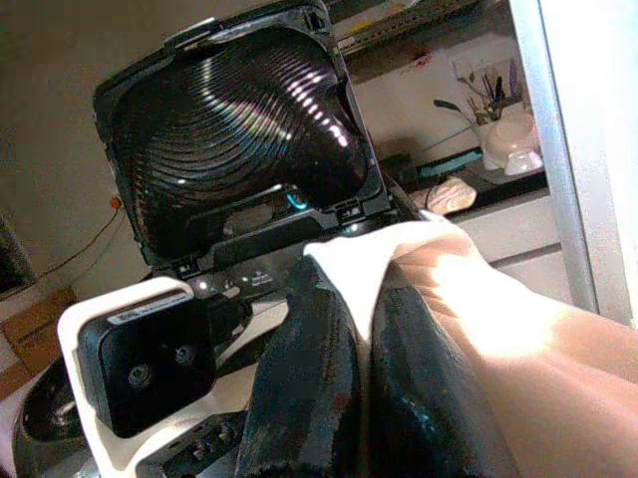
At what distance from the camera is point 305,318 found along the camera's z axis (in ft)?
0.230

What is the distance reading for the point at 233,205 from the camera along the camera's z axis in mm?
738

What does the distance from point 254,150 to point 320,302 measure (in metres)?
0.631

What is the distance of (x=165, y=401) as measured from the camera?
0.463ft

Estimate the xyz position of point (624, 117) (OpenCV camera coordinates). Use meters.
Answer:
(0.163, -0.061, 0.208)

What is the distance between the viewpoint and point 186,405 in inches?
5.90

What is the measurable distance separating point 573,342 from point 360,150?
25.07 inches

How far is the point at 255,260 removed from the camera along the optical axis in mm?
810

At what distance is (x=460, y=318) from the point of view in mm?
100

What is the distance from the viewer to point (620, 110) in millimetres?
209

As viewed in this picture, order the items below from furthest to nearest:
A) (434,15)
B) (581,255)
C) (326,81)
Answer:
(434,15)
(326,81)
(581,255)

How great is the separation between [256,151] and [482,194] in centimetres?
61.5

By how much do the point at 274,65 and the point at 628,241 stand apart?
1.823 feet

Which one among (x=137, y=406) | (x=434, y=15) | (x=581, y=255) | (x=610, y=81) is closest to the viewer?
(x=137, y=406)

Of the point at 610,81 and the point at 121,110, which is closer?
the point at 610,81

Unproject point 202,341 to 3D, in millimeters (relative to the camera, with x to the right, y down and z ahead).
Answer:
(-42, 40, 150)

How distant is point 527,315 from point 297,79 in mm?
611

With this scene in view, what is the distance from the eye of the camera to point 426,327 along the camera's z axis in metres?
0.071

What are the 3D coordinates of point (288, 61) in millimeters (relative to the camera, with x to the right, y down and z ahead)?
(-43, -277, 642)

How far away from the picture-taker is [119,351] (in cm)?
12.9

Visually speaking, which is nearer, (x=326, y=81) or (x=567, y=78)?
(x=567, y=78)

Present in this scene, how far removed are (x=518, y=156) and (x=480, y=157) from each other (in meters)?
0.258

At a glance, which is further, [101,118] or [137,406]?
[101,118]
